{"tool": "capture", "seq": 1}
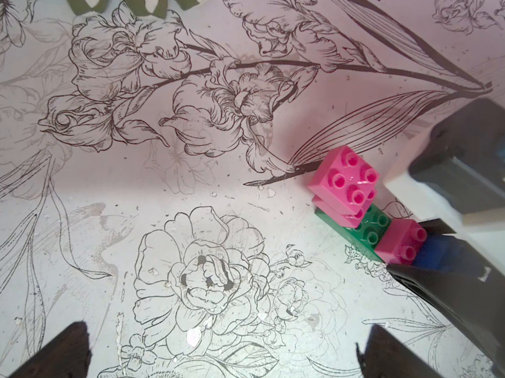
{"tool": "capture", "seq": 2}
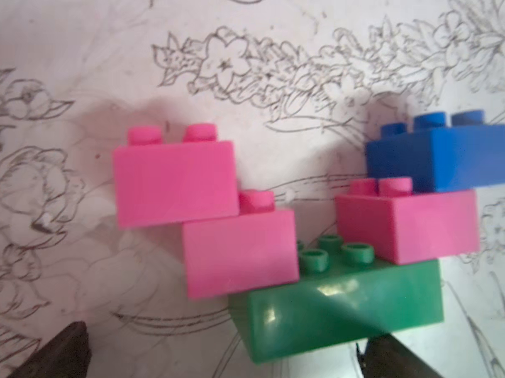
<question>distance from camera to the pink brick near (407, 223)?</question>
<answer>8.6cm.</answer>
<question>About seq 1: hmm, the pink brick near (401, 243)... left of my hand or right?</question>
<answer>Right.</answer>
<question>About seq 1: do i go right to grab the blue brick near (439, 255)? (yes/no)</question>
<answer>Yes.</answer>
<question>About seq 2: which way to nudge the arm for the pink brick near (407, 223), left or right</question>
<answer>Right.</answer>
